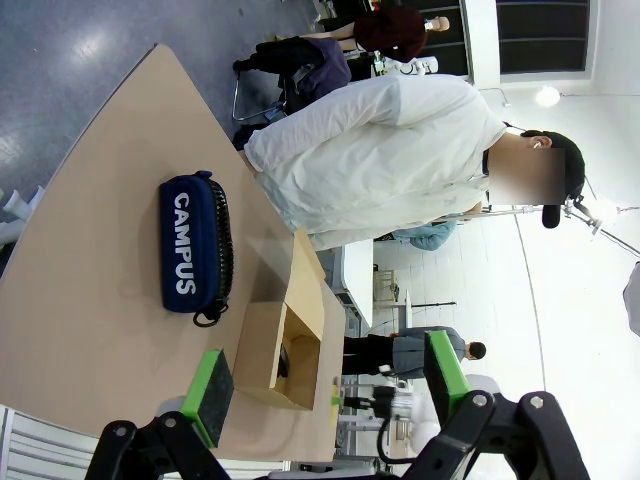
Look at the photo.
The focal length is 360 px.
Give me the range from the camera to the spot at pixel x=489, y=309.
4.15 m

Is the spot at pixel x=85, y=183 or the pouch at x=197, y=247 the nearer one?
the spot at pixel x=85, y=183

which one closer to camera, the spot at pixel x=432, y=182 or the spot at pixel x=538, y=329?
the spot at pixel x=432, y=182

Distance from the spot at pixel x=103, y=61 to the pouch at x=197, y=247?
1.42 m

Could you estimate how far the spot at pixel x=103, y=61 is from the camera?
1.30 m

